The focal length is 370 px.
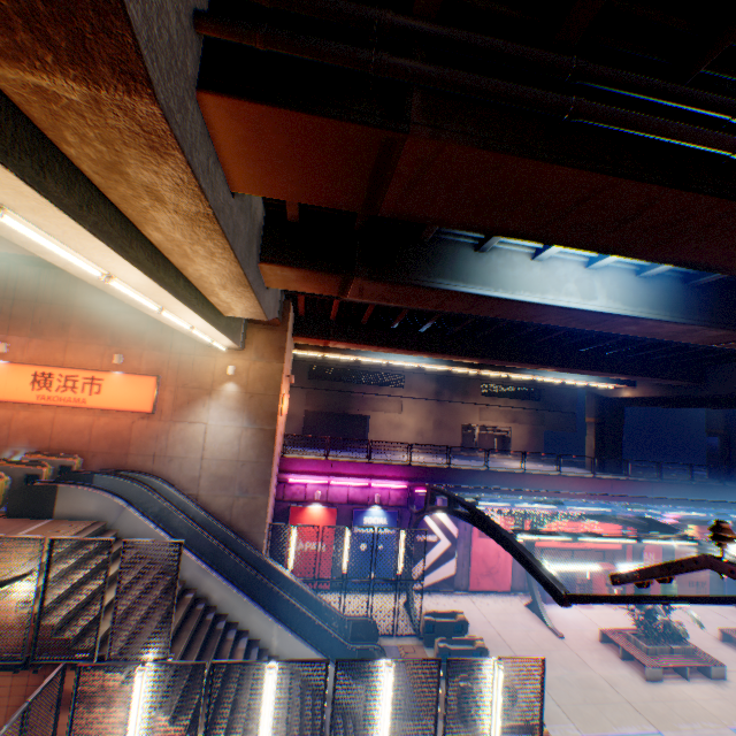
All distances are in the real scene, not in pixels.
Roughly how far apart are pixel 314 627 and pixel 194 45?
54.4 ft

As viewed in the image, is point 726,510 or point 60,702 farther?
point 726,510

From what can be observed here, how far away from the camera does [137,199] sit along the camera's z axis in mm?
5117

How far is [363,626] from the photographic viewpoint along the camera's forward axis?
632 inches

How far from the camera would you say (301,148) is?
198 inches

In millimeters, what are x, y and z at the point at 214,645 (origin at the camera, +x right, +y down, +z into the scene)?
(-4237, 7665, 10156)

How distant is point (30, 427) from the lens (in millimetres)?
15109

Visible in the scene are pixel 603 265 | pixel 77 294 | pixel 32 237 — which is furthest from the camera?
pixel 77 294

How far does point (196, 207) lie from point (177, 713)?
9.74 metres

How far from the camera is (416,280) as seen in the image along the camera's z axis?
10203mm

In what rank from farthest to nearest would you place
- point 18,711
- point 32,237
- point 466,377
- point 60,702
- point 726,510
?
point 466,377, point 726,510, point 60,702, point 18,711, point 32,237

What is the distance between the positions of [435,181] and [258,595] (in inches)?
583

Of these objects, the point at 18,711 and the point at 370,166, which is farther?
the point at 18,711

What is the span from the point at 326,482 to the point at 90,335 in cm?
1331

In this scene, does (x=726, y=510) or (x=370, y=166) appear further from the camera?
(x=726, y=510)

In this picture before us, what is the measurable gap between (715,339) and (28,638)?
68.6 feet

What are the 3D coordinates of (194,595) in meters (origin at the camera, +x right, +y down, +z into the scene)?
(-5.38, 7.05, 11.43)

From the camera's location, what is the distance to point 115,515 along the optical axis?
1142 cm

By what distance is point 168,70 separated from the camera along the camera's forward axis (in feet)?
11.4

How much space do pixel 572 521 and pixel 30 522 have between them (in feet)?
85.4

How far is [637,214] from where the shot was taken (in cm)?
587

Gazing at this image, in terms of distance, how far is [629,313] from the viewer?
11.2 metres

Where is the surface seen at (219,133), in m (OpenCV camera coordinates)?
(-1.98, -3.11, 4.88)
